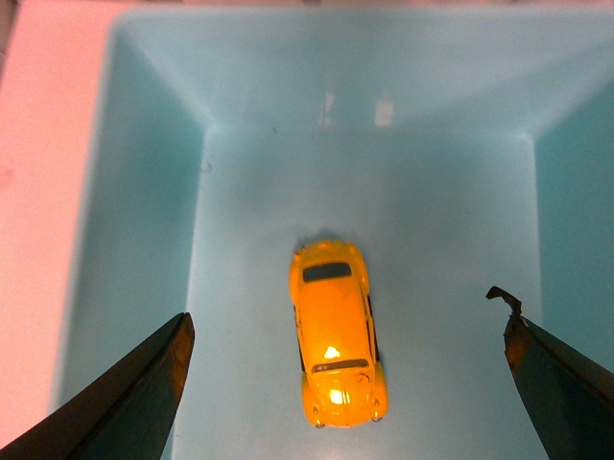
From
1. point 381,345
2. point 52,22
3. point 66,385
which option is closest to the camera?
point 66,385

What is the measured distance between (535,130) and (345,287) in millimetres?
159

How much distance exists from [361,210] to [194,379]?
0.143 meters

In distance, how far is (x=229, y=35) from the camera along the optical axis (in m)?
0.165

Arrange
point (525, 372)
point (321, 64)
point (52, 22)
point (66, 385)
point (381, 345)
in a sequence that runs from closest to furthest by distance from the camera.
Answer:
point (525, 372) → point (66, 385) → point (321, 64) → point (381, 345) → point (52, 22)

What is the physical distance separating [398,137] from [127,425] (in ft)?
0.725

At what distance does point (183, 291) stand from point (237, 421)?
0.082m

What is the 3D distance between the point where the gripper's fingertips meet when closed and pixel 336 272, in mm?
101

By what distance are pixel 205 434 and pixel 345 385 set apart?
0.092m

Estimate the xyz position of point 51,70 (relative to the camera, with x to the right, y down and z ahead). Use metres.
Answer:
(-0.183, -0.119, 0.272)

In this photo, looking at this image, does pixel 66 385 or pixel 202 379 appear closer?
pixel 66 385

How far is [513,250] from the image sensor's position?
230 millimetres

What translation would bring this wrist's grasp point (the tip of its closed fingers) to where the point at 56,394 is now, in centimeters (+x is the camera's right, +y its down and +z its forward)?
(-9.8, 3.5, 3.2)

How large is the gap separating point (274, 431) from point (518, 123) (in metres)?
0.236

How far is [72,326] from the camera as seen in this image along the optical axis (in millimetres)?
139

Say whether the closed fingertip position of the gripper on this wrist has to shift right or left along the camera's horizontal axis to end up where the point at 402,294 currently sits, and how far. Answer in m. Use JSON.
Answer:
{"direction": "right", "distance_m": 0.048}

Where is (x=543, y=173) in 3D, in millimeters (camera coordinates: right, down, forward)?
(144, -38, 231)

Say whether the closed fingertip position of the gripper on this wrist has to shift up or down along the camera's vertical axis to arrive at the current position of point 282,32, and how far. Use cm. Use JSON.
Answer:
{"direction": "up", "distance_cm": 10.7}

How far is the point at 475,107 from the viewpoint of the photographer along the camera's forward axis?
0.218 meters

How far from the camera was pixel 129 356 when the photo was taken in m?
0.081

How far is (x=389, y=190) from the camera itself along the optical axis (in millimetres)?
240

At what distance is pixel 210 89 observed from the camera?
211 millimetres

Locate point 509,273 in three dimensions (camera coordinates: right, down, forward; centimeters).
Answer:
(12.1, 2.3, 22.7)

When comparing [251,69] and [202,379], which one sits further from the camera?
[202,379]

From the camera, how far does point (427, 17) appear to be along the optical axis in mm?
149

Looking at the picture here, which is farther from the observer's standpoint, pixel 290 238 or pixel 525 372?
pixel 290 238

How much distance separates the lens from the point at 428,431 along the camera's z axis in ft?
0.704
